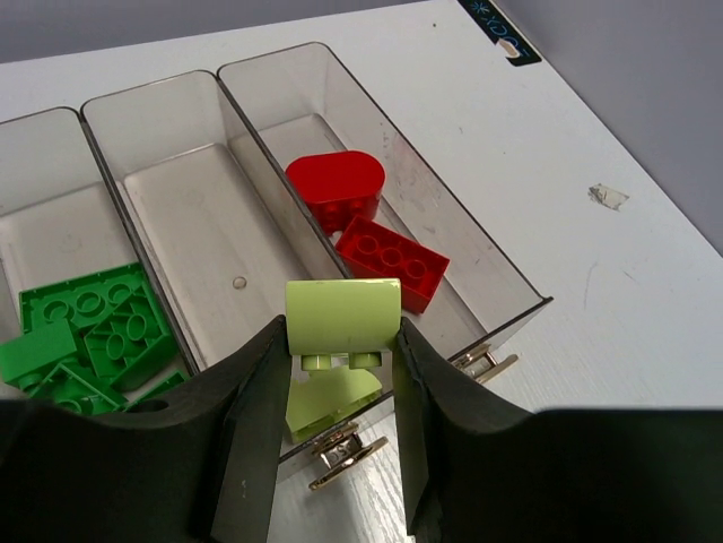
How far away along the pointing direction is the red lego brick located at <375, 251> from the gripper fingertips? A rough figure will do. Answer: The red lego brick located at <375, 251> is 4 in ahead.
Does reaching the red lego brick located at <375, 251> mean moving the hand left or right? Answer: Right, judging by the image.
